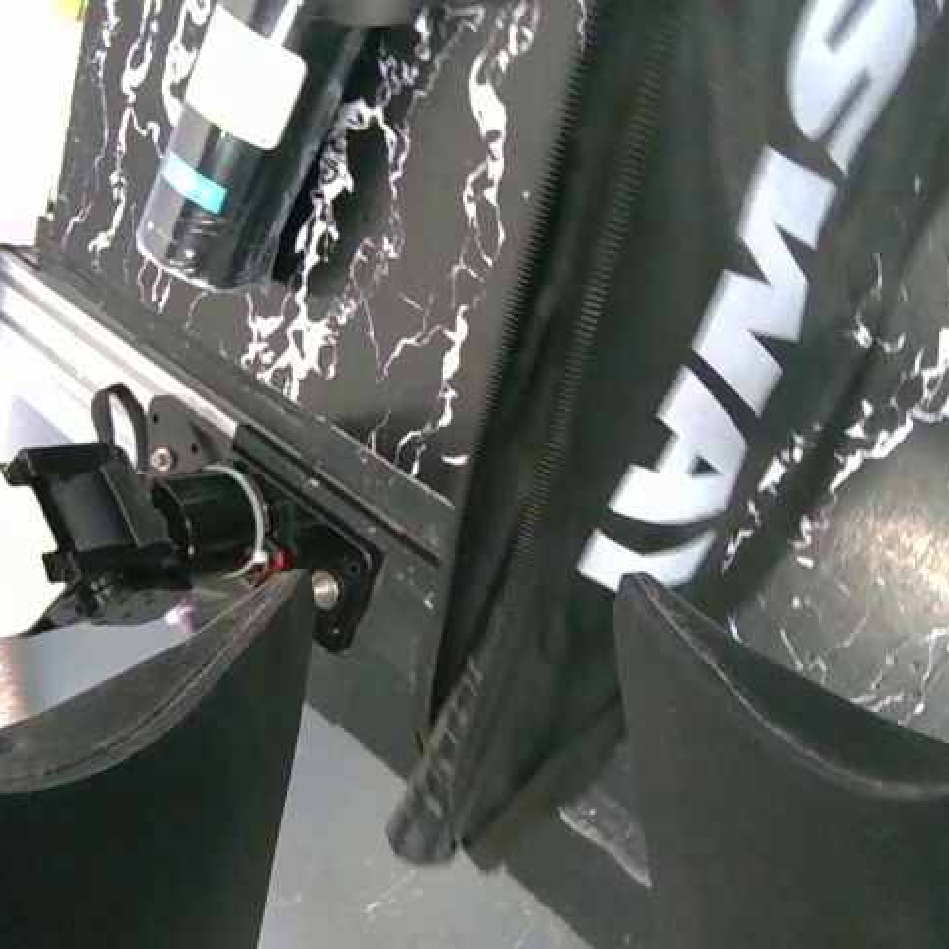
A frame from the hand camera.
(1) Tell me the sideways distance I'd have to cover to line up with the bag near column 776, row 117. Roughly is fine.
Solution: 7 centimeters to the right.
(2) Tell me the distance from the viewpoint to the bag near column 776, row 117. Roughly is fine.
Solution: 19 centimeters.
